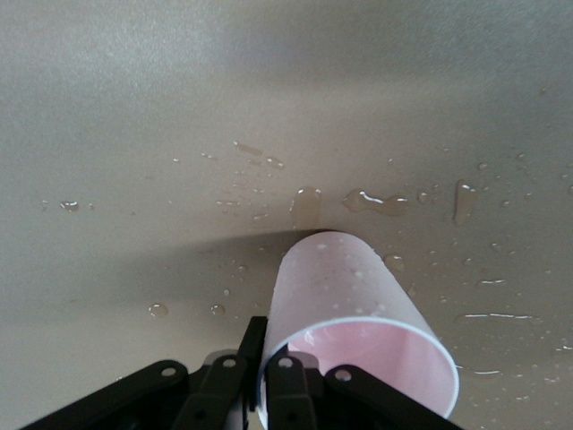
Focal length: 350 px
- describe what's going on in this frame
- A black gripper holds a pale pink cup by its rim, with the open end facing the camera. Behind it is a smooth grey-beige surface spotted with water droplets and small puddles. The cup has a few droplets on it too.
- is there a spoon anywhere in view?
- No, no spoon in view.
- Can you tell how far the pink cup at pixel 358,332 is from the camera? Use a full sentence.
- In camera coordinates, the pink cup at pixel 358,332 has a depth of 0.197 metres.
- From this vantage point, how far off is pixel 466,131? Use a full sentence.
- Pixel 466,131 appears at a camera distance of 0.167 metres.
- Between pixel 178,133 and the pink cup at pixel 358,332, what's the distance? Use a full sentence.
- Pixel 178,133 and the pink cup at pixel 358,332 sit about 0.144 metres from each other.
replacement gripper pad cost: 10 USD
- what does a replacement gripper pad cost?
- A replacement gripper pad costs 10 USD.
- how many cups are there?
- There is one cup.
